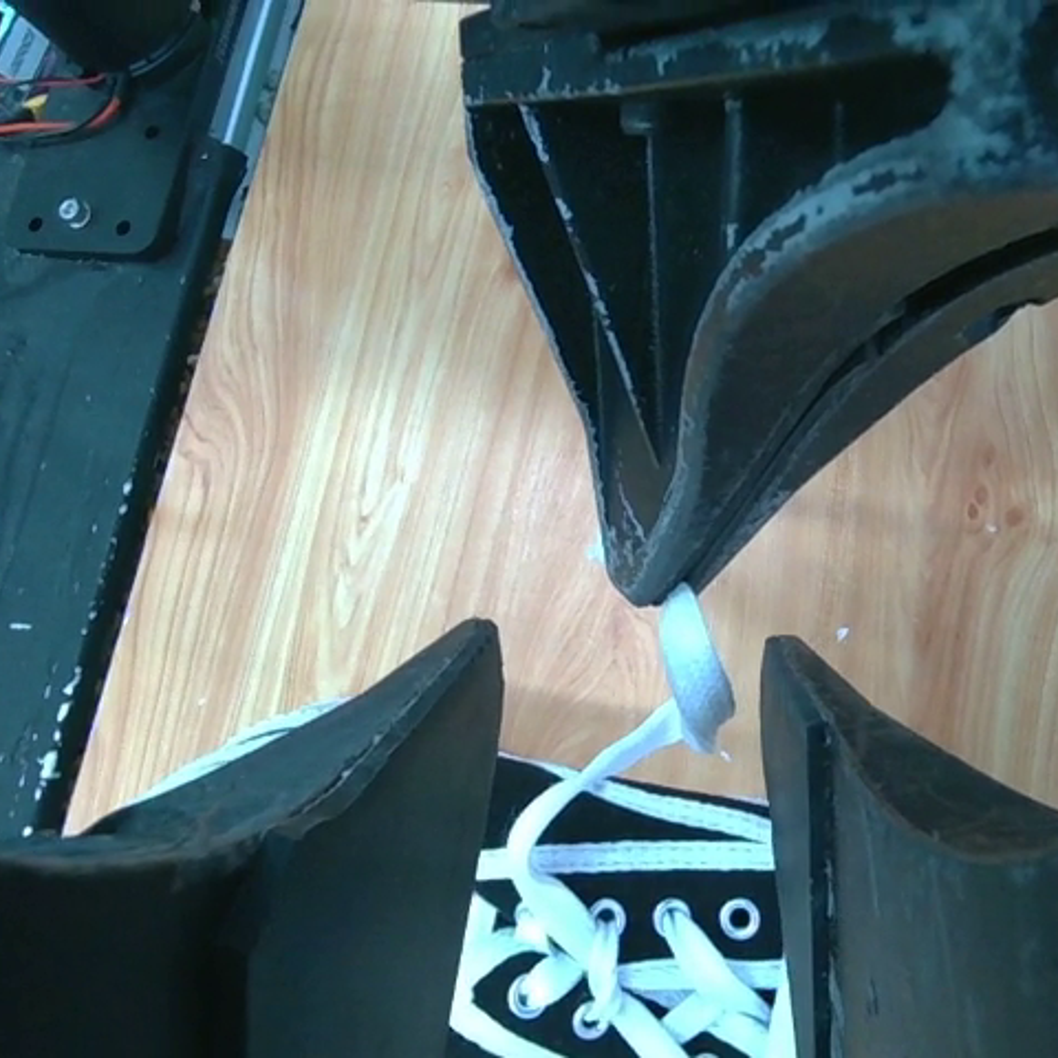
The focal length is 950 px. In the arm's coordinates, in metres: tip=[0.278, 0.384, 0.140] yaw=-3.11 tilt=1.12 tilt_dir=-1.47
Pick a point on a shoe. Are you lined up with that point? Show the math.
Shoe: at (664, 937)
Going straight down, the gripper lands at: (717, 691)
Offset right in the picture: about -0.006 m
Offset up in the picture: about -0.057 m
Picture right, in the arm's axes = (cos(yaw), sin(yaw)) = (cos(-3.11), sin(-3.11)) = (-1.000, -0.032)
Picture up, in the arm's axes = (-sin(yaw), cos(yaw)) = (0.032, -1.000)
Move = offset right * picture right + offset up * picture up = -0.006 * (-1.000, -0.032) + (-0.057) * (0.032, -1.000) = (0.004, 0.057) m
New position = tip + move = (0.278, 0.384) + (0.004, 0.057) = (0.282, 0.441) m
Length of the move = sqrt(0.004^2 + 0.057^2) = 0.057 m
Lined up (within 0.02 m)? 0.057 >= 0.02, so no
